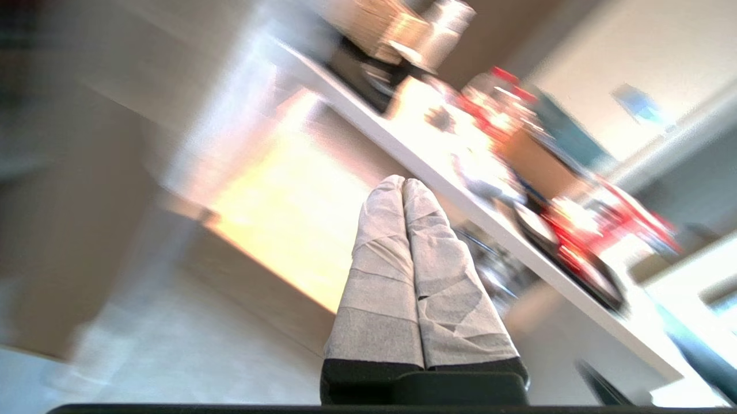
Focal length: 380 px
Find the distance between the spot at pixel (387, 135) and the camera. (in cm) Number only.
65.4
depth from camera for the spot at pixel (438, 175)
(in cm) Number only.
70.6
